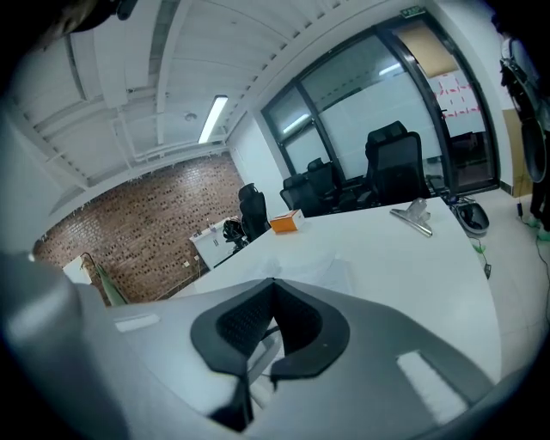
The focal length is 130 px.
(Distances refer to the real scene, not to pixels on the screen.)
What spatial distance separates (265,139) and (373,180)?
1.930 m

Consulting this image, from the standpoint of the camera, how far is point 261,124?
7.312 feet

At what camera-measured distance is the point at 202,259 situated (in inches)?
94.93

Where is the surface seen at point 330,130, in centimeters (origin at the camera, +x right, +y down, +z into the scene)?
(86.1, -133.4, 174.9)

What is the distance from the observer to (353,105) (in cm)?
134.9

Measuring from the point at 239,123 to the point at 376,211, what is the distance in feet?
10.170

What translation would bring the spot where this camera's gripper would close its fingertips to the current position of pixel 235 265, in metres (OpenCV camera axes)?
(-0.157, 0.155, 0.391)

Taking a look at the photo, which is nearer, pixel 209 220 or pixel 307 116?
pixel 307 116

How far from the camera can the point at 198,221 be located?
8.138ft

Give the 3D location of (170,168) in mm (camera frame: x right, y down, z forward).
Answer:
(-2223, -982, 2206)

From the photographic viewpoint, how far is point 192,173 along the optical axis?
2.516 metres

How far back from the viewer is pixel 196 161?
2588mm

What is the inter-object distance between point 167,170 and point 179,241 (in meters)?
1.501

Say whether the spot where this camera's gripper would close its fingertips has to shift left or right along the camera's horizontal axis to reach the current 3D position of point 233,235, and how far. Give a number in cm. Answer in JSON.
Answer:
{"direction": "left", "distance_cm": 50.8}

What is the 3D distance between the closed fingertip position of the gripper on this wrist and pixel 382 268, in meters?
0.230

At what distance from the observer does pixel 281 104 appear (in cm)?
201.7

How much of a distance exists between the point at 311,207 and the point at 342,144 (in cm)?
114.3

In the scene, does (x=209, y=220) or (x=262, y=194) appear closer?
(x=262, y=194)

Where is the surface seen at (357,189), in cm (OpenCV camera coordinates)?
(93.8, -28.9, 134.3)

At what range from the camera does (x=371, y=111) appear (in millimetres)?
1240

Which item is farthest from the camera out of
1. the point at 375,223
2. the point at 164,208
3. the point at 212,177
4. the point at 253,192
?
the point at 212,177

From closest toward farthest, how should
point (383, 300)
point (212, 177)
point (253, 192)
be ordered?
point (383, 300) < point (253, 192) < point (212, 177)

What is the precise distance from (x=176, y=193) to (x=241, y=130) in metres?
1.931

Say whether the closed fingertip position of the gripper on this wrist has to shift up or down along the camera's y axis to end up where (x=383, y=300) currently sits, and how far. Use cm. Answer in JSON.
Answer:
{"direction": "down", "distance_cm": 7.8}

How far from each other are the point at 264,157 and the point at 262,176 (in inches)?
16.45

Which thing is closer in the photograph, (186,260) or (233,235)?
(233,235)

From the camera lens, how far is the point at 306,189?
5.680 feet
